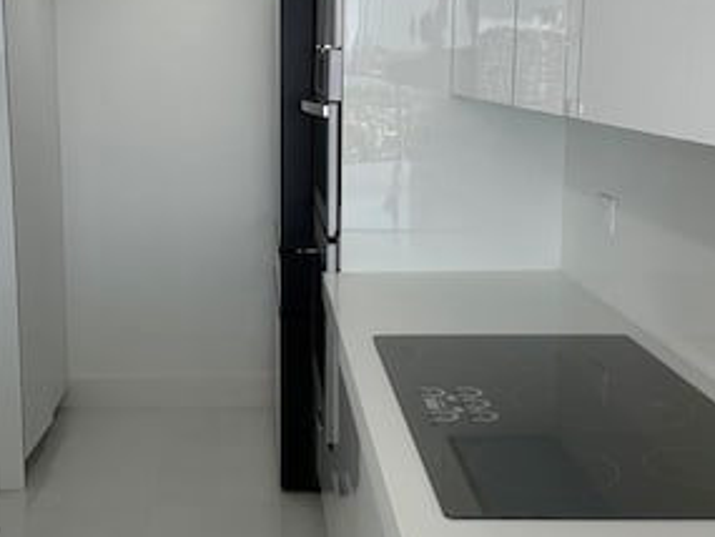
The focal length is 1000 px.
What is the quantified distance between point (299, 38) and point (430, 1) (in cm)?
101

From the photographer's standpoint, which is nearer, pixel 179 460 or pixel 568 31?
pixel 568 31

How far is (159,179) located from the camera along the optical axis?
187 inches

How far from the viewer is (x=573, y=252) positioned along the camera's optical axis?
2.96m

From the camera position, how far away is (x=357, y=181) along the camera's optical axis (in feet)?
9.67

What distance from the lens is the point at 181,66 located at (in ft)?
15.3

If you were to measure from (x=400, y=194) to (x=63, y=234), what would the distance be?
2359 millimetres

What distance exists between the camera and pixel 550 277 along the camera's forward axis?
119 inches

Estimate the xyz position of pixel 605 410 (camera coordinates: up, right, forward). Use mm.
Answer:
(-257, 447, 1877)

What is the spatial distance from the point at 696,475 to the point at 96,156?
3712 millimetres

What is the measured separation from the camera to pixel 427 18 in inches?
112

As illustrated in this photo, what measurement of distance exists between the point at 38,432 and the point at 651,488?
10.7ft

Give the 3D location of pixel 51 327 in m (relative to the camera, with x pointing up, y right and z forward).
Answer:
(-0.27, -1.39, 4.41)

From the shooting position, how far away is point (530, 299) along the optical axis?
2739mm

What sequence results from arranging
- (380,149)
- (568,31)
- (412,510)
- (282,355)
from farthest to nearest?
1. (282,355)
2. (380,149)
3. (568,31)
4. (412,510)

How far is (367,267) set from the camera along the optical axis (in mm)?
3010

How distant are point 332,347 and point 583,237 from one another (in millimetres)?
777

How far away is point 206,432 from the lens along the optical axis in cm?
465

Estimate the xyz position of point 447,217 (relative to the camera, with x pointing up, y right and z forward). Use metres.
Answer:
(0.15, 0.26, 3.00)

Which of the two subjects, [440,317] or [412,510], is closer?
[412,510]

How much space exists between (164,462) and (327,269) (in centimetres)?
168

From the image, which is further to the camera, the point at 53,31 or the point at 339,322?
the point at 53,31

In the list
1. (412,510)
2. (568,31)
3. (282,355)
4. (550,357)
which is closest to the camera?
(412,510)
